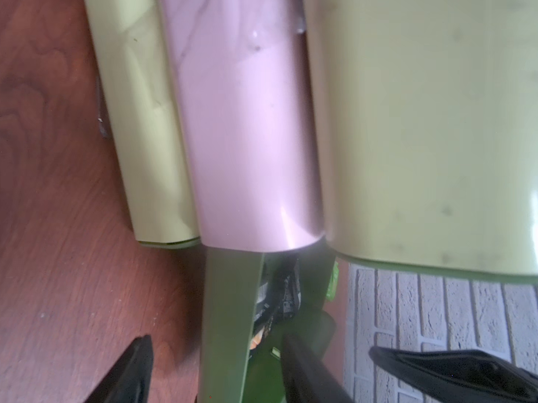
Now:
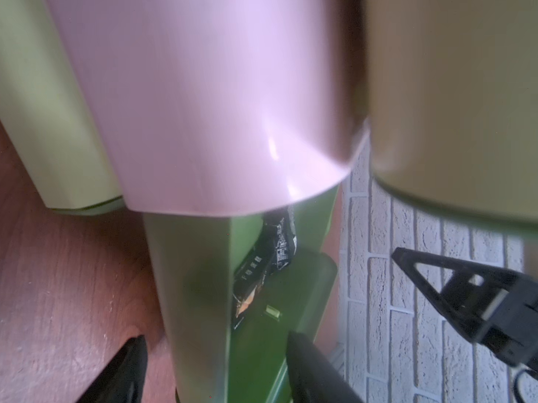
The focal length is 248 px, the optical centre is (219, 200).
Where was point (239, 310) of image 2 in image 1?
[250, 345]
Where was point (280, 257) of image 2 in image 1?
[286, 309]
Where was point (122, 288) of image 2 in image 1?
[163, 309]
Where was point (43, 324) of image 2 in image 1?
[113, 323]
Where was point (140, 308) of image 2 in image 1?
[173, 329]
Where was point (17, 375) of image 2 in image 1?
[92, 358]
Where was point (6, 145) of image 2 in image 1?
[116, 198]
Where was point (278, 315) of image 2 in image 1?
[281, 356]
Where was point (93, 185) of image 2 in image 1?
[180, 230]
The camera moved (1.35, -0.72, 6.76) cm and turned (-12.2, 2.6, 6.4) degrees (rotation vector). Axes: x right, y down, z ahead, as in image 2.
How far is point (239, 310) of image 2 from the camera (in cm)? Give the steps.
Same point in image 1: (250, 345)
Lens distortion: small, but non-square pixels can throw off triangulation
Estimated depth: about 20.5 cm
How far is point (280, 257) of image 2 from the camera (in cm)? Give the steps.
Same point in image 1: (286, 309)
Lens distortion: small, but non-square pixels can throw off triangulation
Estimated depth: about 24.0 cm
